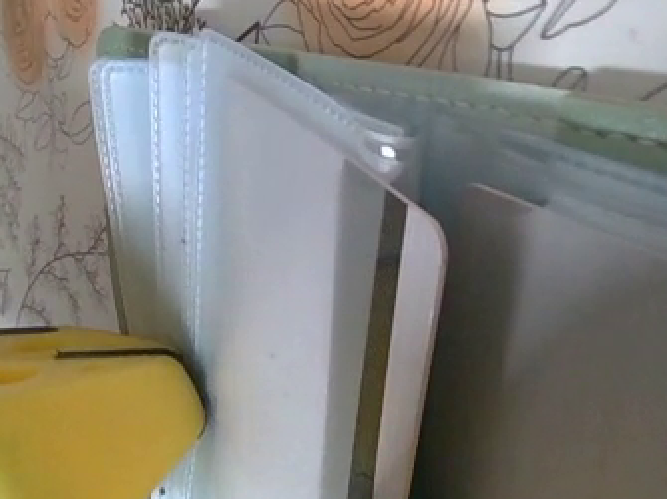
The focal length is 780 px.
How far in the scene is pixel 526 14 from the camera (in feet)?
0.261

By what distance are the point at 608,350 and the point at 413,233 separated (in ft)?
0.074

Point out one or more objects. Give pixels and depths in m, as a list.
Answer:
- pale credit card [419, 327]: 0.081 m

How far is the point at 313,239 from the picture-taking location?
0.097 metres

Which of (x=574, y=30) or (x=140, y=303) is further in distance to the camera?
(x=140, y=303)

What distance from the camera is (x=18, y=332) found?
158mm

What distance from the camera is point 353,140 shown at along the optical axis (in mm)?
87

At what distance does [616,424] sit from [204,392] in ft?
0.279

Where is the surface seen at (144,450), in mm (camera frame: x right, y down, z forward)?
(-31, 33, 128)

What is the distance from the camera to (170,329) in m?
0.144

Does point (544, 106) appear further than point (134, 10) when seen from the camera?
No

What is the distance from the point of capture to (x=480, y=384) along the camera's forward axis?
0.082 metres

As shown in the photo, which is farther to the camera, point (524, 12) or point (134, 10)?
point (134, 10)

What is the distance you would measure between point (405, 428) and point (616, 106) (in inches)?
1.60

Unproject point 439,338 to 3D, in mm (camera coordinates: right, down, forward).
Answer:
(12, 10, 86)

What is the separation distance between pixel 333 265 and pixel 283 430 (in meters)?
0.032

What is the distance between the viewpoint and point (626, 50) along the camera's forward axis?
71 millimetres

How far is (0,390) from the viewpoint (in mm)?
118
